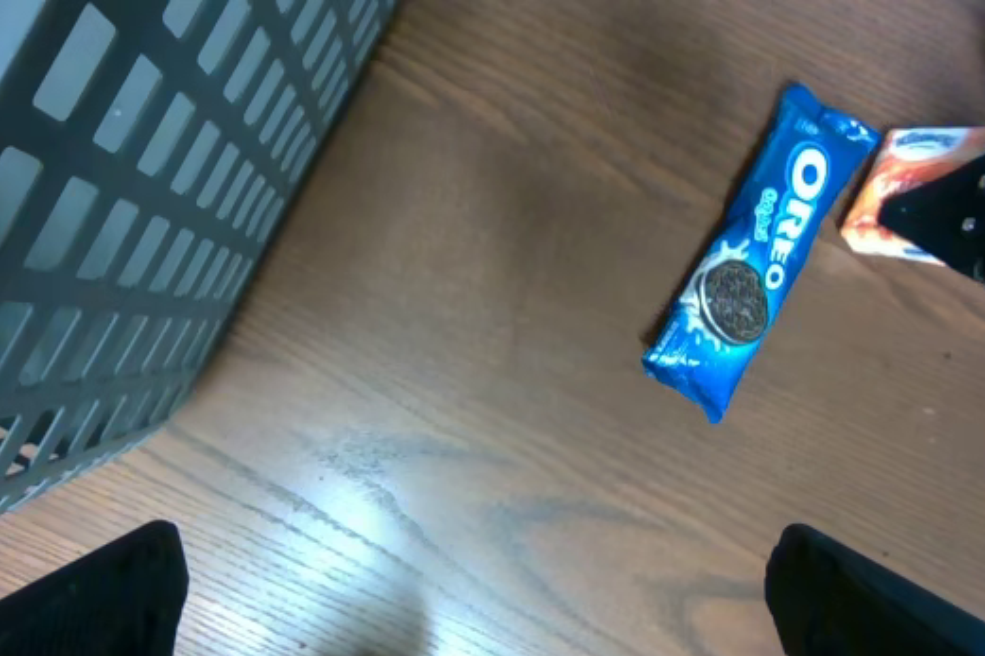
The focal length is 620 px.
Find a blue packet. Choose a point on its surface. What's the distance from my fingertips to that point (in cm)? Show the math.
Where the fingertips would meet: at (466, 559), depth ≈ 9.5 cm
Blue packet: at (819, 142), depth ≈ 35.5 cm
Ahead = object depth - fingertip depth = 35.5 - 9.5 = 26.0 cm
Right of the fingertips ≈ 20.3 cm
Down from the fingertips ≈ -15.0 cm
Straight-line distance = √(ahead² + right² + down²) = √(26.0² + 20.3² + (-15.0)²) = 36.2 cm
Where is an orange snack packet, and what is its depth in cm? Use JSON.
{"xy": [925, 152], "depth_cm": 33.1}
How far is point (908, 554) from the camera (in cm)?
37.1
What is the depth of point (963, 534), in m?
0.373
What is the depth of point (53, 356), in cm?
18.8
